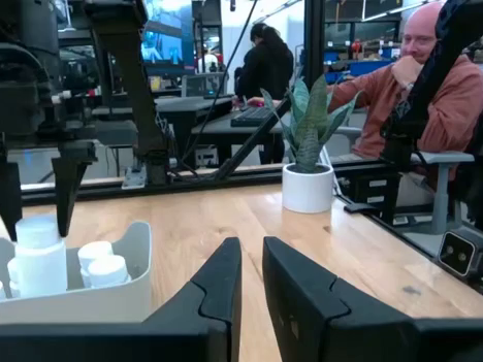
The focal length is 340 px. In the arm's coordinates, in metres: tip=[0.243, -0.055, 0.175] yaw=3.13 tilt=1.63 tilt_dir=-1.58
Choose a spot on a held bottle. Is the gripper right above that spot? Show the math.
Held bottle: at (40, 253)
Spot straight below the gripper: below the picture
Gap right in the picture ~ -0.172 m
Gap up in the picture ~ 0.168 m
Picture right, in the arm's axes = (cos(yaw), sin(yaw)) = (cos(3.13), sin(3.13)) = (-1.000, 0.012)
Picture up, in the arm's axes = (-sin(yaw), cos(yaw)) = (-0.012, -1.000)
Move = gap right * picture right + gap up * picture up = -0.172 * (-1.000, 0.012) + 0.168 * (-0.012, -1.000) = (0.170, -0.170) m
Goal = tip + move = (0.243, -0.055) + (0.170, -0.170) = (0.413, -0.225) m
Distance to move = sqrt(0.170**2 + (-0.170)**2) = 0.240 m
Lined up (within 0.02 m)? 0.240 >= 0.02, so no
